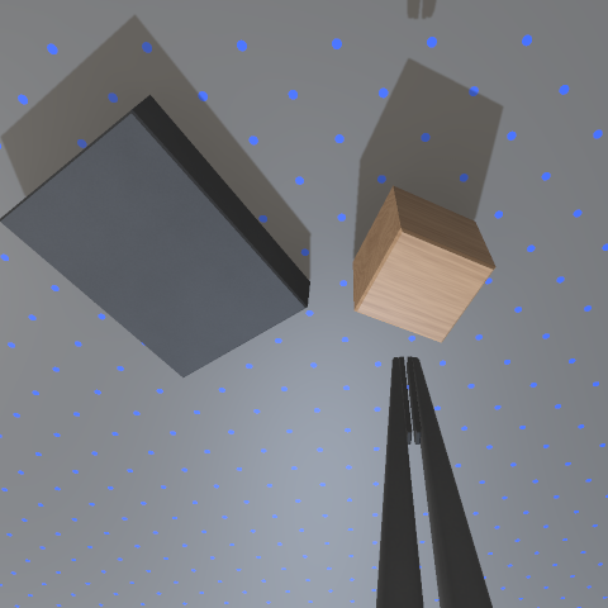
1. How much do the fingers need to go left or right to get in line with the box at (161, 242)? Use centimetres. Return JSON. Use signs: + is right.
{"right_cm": -9}
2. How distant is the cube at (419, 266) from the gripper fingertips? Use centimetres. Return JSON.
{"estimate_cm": 4}
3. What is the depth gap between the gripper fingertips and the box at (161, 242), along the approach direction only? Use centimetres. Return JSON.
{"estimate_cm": 5}
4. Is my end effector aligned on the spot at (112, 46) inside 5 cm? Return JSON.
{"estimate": false}
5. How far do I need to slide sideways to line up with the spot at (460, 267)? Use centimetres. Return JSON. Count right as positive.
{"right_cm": 2}
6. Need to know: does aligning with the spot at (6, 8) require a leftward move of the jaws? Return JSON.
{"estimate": true}
